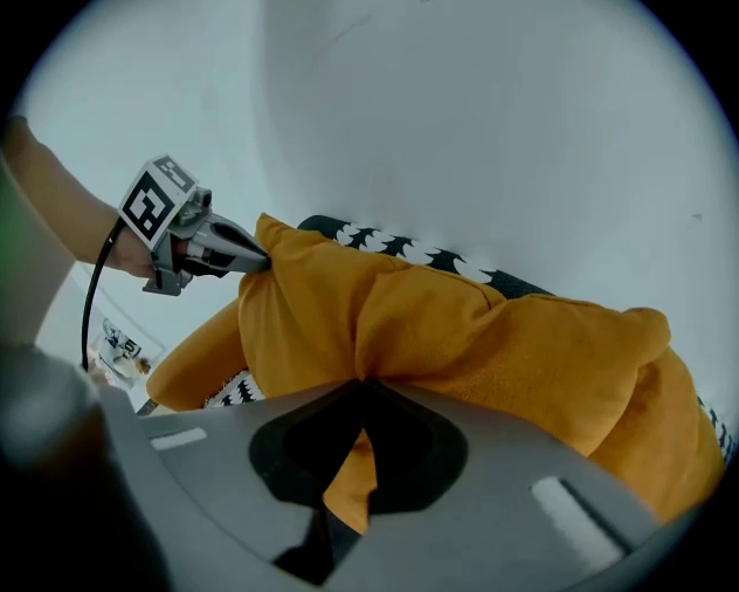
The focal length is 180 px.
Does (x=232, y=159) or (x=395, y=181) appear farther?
(x=232, y=159)

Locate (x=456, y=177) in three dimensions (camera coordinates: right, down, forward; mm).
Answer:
(89, -121, 149)

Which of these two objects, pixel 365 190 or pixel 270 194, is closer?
pixel 365 190

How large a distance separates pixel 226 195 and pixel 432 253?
0.99m

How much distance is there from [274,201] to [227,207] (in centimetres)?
49.1

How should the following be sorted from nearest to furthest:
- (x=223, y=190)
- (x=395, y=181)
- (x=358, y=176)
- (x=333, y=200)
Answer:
(x=395, y=181), (x=358, y=176), (x=333, y=200), (x=223, y=190)

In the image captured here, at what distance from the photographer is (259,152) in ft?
1.16

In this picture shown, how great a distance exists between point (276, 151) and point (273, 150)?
0.060 feet

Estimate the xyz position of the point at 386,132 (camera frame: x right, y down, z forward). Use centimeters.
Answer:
(2.1, -19.4, 16.5)

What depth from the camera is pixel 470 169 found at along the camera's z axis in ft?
0.44

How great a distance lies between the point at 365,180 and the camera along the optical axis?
23.1cm

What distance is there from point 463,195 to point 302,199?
34.4 cm

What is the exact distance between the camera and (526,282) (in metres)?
0.15

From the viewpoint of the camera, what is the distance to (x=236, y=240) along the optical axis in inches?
8.01

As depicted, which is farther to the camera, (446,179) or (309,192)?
(309,192)

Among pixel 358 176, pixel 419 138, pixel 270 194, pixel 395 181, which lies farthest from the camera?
pixel 270 194

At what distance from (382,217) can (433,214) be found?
0.271ft

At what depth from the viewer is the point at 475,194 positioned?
14.6cm

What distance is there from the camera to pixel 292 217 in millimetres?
437

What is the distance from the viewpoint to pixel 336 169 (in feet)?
0.82

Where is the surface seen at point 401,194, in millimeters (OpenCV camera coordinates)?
(42, -132, 209)

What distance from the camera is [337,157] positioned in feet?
0.77

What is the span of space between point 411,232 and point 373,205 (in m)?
0.07
